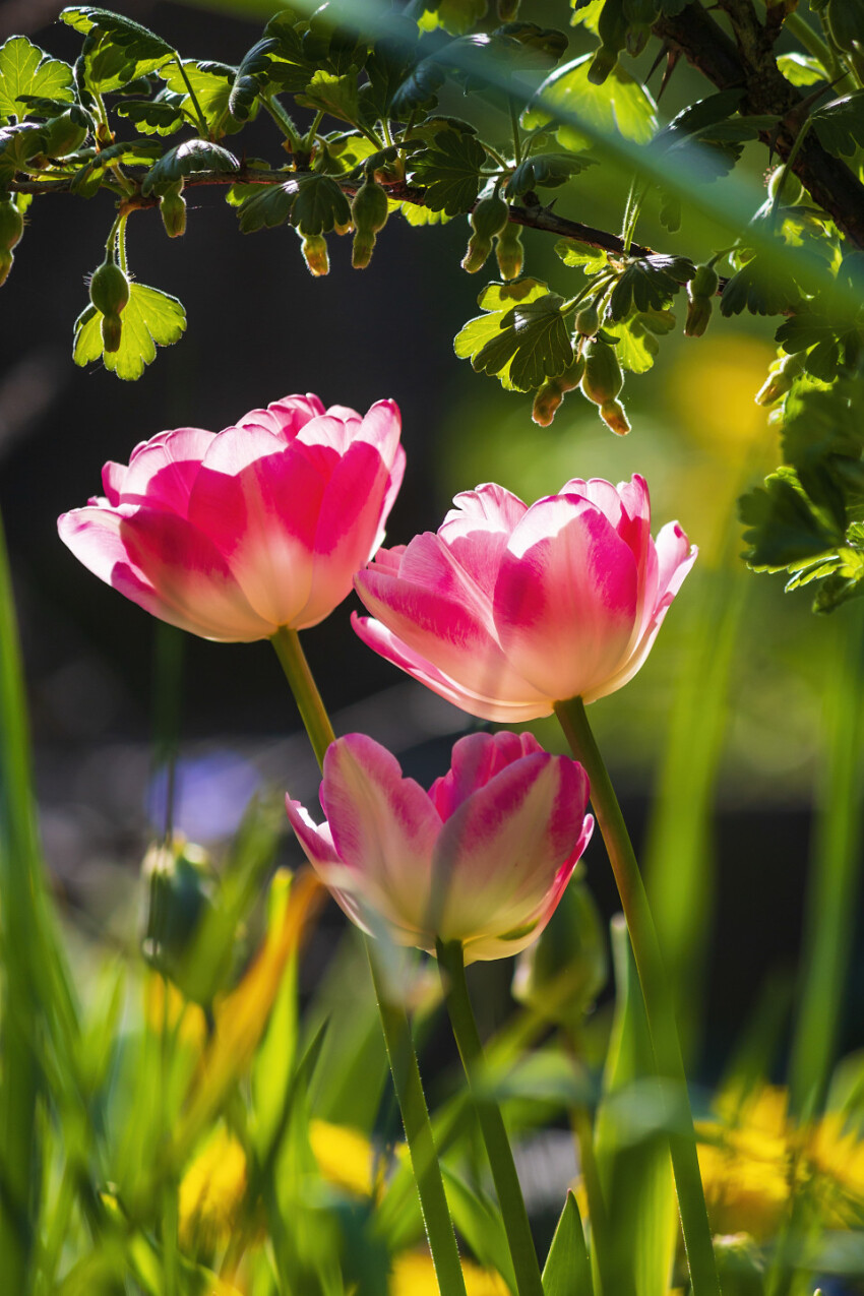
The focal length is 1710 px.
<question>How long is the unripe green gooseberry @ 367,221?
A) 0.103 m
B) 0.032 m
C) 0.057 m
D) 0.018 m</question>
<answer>D)</answer>
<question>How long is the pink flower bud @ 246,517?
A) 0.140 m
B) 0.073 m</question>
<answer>B)</answer>
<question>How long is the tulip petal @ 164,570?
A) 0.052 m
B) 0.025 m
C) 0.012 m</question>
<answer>A)</answer>
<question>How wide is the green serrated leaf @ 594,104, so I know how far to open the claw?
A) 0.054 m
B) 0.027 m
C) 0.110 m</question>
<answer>B)</answer>
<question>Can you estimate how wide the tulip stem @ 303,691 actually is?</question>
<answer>0.005 m.</answer>
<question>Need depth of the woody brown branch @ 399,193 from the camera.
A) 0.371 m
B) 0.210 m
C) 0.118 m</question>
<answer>A)</answer>
